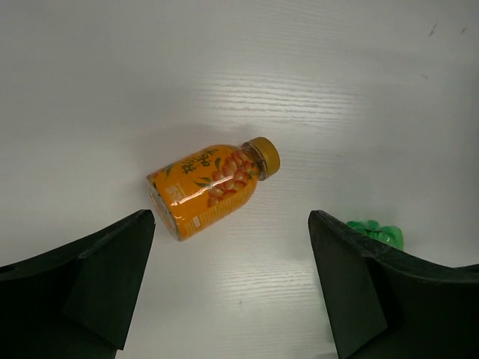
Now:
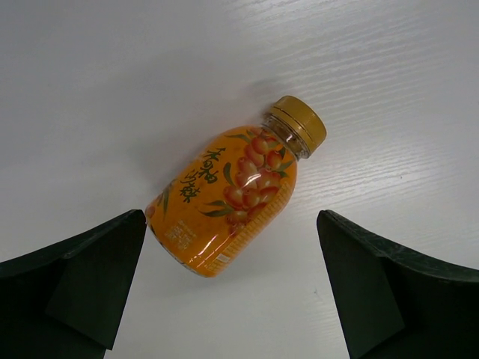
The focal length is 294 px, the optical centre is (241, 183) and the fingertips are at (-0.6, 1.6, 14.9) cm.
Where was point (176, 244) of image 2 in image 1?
[170, 197]
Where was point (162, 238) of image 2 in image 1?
[161, 191]
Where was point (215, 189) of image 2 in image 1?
[207, 170]
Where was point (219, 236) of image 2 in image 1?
[200, 202]
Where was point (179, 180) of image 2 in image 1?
[180, 161]
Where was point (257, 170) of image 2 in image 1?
[236, 167]
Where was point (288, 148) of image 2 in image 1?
[256, 165]
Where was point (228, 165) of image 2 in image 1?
[219, 159]
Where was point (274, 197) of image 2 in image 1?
[242, 189]
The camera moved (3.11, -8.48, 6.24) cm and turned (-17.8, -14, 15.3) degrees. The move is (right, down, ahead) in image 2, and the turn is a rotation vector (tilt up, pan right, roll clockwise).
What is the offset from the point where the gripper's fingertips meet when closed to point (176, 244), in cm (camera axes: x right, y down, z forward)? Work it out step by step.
In image 1: (170, 197)
Lens distortion: small
Without the rotation = (170, 197) rotated by (17.8, 14, -15.3) degrees = (236, 114)
Shift in y = 114 − 244 = -130 px
Pixels from centre = 114 − 183 = -69 px
Depth = (focal length × move down − pixels from centre × move ahead) ÷ shift = (294 × (-8.48) − (-69) × 6.24) ÷ (-130) = (-2493.12 − (-430.56)) ÷ (-130) = -2062.56 ÷ (-130) = 15.9 cm
Right of the camera = (x − centre x) × depth ÷ focal length = (176 − 241) × 15.9 ÷ 294 = -3.5 cm
Down from the camera = (y − centre y) × depth ÷ focal length = (244 − 183) × 15.9 ÷ 294 = 3.3 cm
From the fingertips = (right, down, depth) − fingertips = (-3.5, 3.3, 15.9) − (-0.6, 1.6, 14.9) = (-2.9, 1.7, 1.0) cm
Would closing now pinch that exact spot? maybe
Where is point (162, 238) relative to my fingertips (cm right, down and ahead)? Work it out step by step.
In image 1: (161, 191)
Lens distortion: small
Without the rotation = (161, 191) rotated by (17.8, 14, -15.3) degrees = (226, 111)
Shift in y = 111 − 238 = -127 px
Pixels from centre = 111 − 183 = -72 px
Depth = (focal length × move down − pixels from centre × move ahead) ÷ shift = (294 × (-8.48) − (-72) × 6.24) ÷ (-127) = (-2493.12 − (-449.28)) ÷ (-127) = -2043.84 ÷ (-127) = 16.1 cm
Right of the camera = (x − centre x) × depth ÷ focal length = (162 − 241) × 16.1 ÷ 294 = -4.3 cm
Down from the camera = (y − centre y) × depth ÷ focal length = (238 − 183) × 16.1 ÷ 294 = 3.0 cm
From the fingertips = (right, down, depth) − fingertips = (-4.3, 3.0, 16.1) − (-0.6, 1.6, 14.9) = (-3.7, 1.4, 1.2) cm
Would closing now pinch that exact spot? maybe
